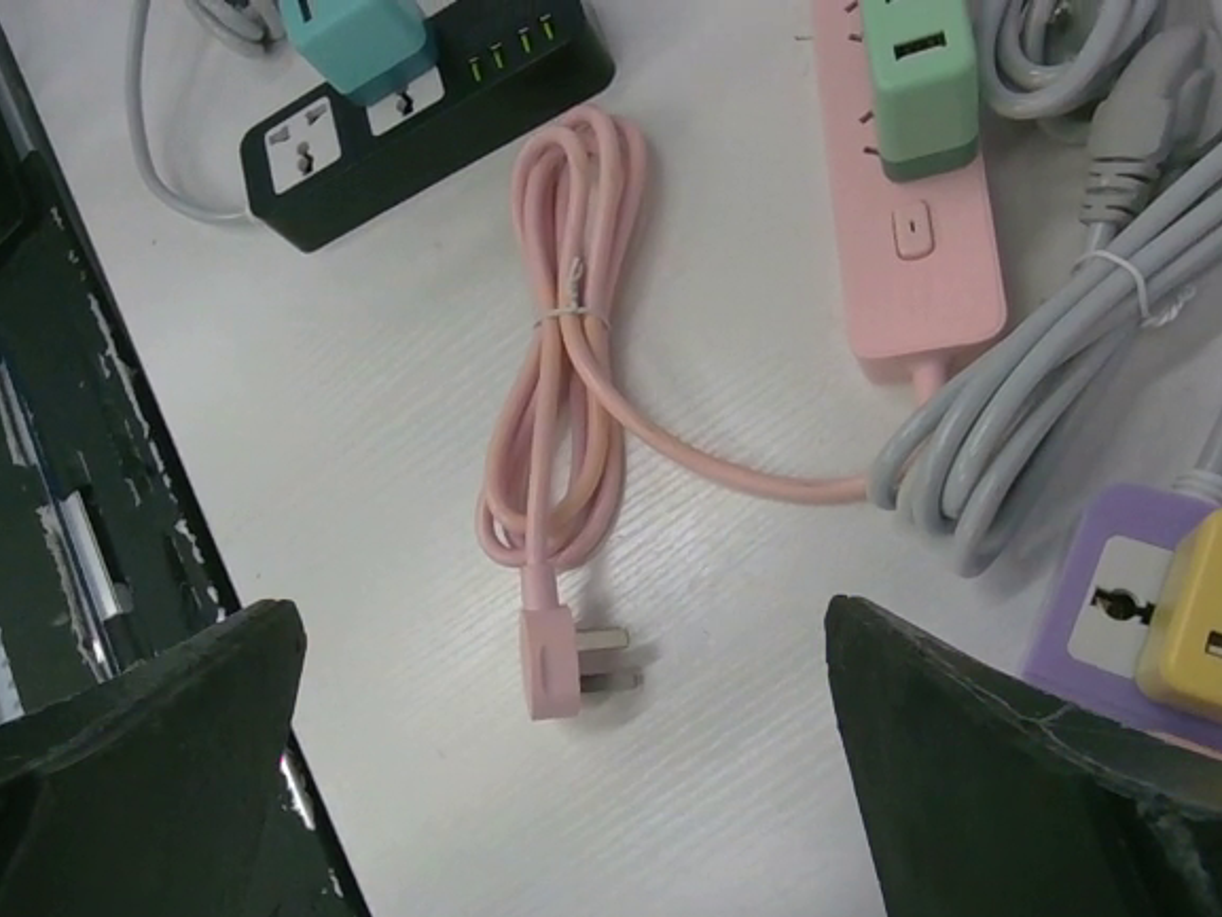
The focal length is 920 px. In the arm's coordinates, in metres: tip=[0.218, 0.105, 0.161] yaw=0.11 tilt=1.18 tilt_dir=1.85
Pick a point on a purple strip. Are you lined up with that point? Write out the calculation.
Purple strip: pixel (1127, 594)
Going straight down, the gripper lands at: (745, 680)
Offset right in the image ≈ 0.103 m
Offset up in the image ≈ 0.017 m
Image right, in the arm's axes = (cos(yaw), sin(yaw)) = (cos(0.11), sin(0.11)) = (0.994, 0.110)
Image up, in the arm's axes = (-sin(yaw), cos(yaw)) = (-0.110, 0.994)
Move = offset right * image right + offset up * image up = 0.103 * (0.994, 0.110) + 0.017 * (-0.110, 0.994) = (0.101, 0.028) m
Target = tip + move = (0.218, 0.105) + (0.101, 0.028) = (0.319, 0.133) m
Distance to move = sqrt(0.101^2 + 0.028^2) = 0.105 m
Lined up (within 0.02 m)? 0.105 >= 0.02, so no
